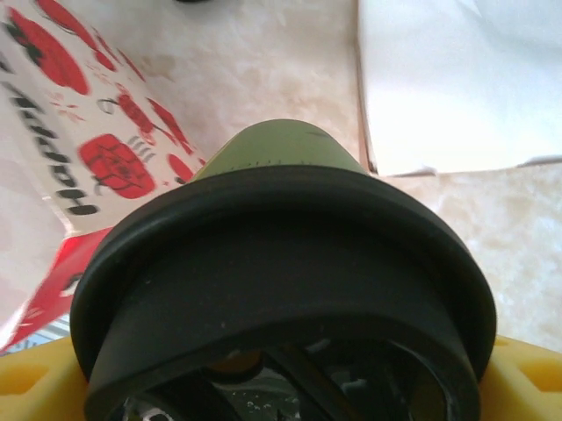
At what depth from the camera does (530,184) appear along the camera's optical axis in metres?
0.359

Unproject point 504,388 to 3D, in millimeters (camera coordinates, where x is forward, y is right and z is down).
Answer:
(66, 43, 34)

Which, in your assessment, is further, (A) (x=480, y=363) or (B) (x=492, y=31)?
(B) (x=492, y=31)

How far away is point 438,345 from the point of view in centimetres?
5.4

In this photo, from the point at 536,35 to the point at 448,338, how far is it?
36.6 cm

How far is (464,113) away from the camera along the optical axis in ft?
1.024

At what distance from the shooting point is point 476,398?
0.066m

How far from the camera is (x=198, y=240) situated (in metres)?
0.060

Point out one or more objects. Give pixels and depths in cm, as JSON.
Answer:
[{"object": "takeout coffee", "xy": [281, 237], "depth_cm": 5.8}]

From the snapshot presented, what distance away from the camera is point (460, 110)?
0.312 m

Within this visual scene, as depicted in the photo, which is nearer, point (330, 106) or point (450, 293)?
point (450, 293)

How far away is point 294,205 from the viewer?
2.30 inches

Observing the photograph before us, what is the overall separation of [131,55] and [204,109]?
0.341ft

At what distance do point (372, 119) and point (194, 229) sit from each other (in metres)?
0.292

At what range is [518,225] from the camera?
366mm

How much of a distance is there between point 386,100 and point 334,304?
0.307 metres

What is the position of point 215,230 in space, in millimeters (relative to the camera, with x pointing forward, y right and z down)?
(61, -11, 3)

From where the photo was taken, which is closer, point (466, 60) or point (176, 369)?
point (176, 369)
